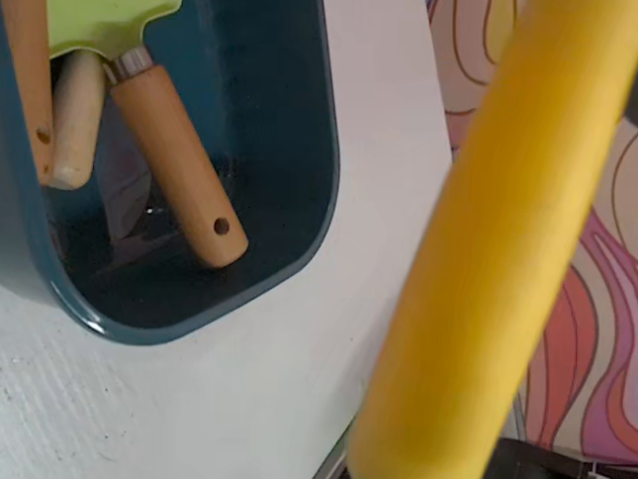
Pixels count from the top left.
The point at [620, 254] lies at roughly 646 mm from the camera.
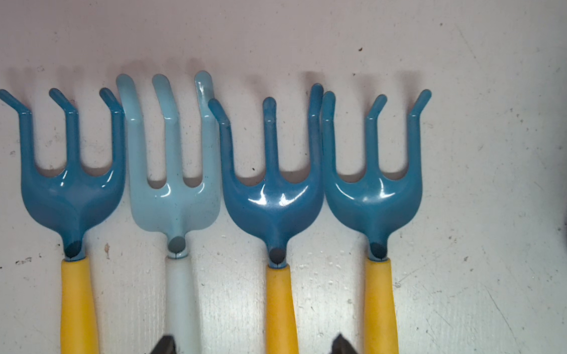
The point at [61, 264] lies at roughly 215 mm from the camera.
